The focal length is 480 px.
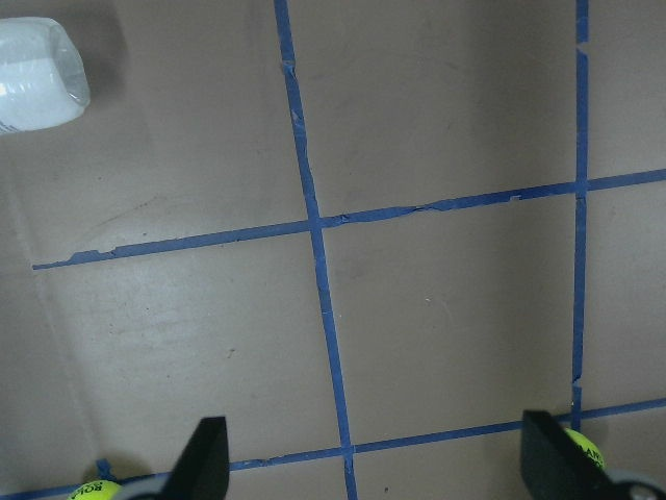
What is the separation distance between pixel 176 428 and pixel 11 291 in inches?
7.78

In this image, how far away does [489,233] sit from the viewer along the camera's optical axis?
0.435 m

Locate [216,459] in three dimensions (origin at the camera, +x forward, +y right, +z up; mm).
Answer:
(132, -34, -59)

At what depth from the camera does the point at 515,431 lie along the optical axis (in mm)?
498

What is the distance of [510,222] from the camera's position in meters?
0.433

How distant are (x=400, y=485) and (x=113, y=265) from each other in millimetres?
365

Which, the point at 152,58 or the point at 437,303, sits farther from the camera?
the point at 437,303

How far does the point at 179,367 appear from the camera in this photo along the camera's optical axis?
0.456 metres

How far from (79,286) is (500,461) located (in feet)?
1.485

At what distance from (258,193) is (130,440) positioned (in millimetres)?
282

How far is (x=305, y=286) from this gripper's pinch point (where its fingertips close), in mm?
284

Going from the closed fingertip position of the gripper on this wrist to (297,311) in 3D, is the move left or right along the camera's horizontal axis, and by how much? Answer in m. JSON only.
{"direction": "left", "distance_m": 0.050}

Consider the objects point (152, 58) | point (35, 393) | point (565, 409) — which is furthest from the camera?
point (565, 409)

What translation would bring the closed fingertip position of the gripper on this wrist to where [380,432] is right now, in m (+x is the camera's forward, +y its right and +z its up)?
(0.330, 0.031, -0.129)

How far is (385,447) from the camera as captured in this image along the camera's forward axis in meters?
0.495

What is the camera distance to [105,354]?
44.8 cm

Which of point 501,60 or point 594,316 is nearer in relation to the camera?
point 501,60

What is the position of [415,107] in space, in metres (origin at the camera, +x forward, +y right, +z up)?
(0.400, 0.064, 0.115)

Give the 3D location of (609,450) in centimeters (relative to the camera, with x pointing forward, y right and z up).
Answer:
(51.3, 28.9, -21.8)

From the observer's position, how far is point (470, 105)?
0.402m

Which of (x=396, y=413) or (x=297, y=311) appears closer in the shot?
(x=297, y=311)

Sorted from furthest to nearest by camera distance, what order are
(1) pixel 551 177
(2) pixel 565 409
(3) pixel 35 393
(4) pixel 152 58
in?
(2) pixel 565 409
(3) pixel 35 393
(1) pixel 551 177
(4) pixel 152 58

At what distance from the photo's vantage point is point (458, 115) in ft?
1.324

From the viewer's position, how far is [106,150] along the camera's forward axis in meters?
0.396

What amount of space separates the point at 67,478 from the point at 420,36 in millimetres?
537

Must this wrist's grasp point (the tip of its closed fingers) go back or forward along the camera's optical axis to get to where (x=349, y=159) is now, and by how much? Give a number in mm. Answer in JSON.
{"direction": "forward", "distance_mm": 249}

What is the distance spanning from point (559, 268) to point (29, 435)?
535 millimetres
